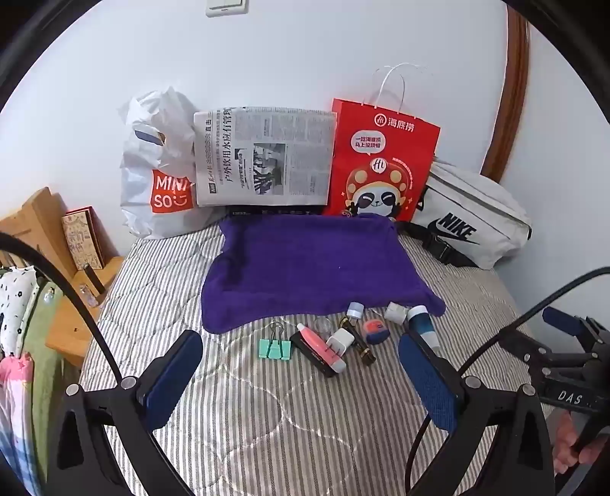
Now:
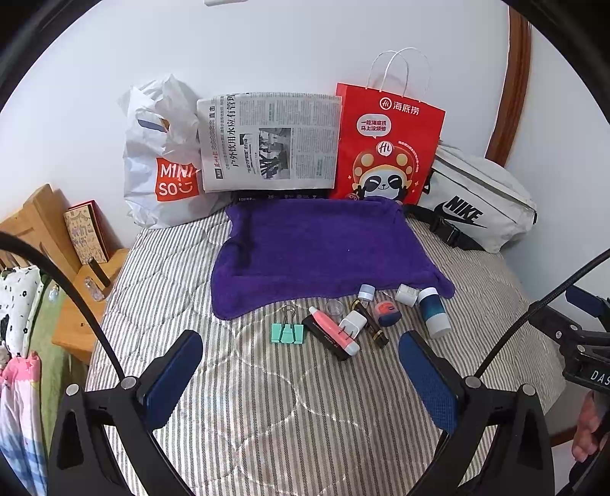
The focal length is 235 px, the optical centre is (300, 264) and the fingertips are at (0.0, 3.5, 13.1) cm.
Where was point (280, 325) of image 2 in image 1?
[268, 341]
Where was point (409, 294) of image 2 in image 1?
[398, 312]
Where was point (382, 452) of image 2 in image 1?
[366, 468]
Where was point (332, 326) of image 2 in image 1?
[319, 343]
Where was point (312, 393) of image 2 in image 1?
[298, 408]
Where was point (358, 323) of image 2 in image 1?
[345, 341]
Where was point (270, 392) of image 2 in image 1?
[256, 406]
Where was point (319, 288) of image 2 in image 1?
[308, 304]
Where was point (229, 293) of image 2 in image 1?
[219, 307]
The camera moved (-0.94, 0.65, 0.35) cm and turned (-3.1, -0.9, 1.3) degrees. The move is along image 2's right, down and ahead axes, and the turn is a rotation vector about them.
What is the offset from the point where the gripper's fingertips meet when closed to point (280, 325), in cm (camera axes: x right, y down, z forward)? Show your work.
In image 1: (268, 341)
Lens distortion: small
Corrected for the turn = (268, 341) rotated by (3.1, 0.9, -1.3) degrees = (274, 328)
Shift in x = 274 − 280 = -6 px, too small to triangulate
Estimated depth ≈ 30.0 cm
Right of the camera ≈ -2.7 cm
Down from the camera ≈ 7.9 cm
From the fingertips = (right, down, depth) − fingertips = (-2.7, 7.9, 30.0) − (0.0, 3.5, 13.1) = (-2.7, 4.4, 16.9) cm
Would closing now pinch that exact spot? no
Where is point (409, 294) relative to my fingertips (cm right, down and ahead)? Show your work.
In image 1: (398, 312)
Lens distortion: small
Corrected for the turn = (398, 312) rotated by (3.1, 0.9, -1.3) degrees = (402, 297)
Shift in x = 402 − 409 = -7 px, too small to triangulate
Estimated depth ≈ 32.8 cm
Right of the camera ≈ 16.5 cm
Down from the camera ≈ 4.5 cm
From the fingertips = (right, down, depth) − fingertips = (16.5, 4.5, 32.8) − (0.0, 3.5, 13.1) = (16.5, 1.0, 19.7) cm
Would closing now pinch that exact spot? no
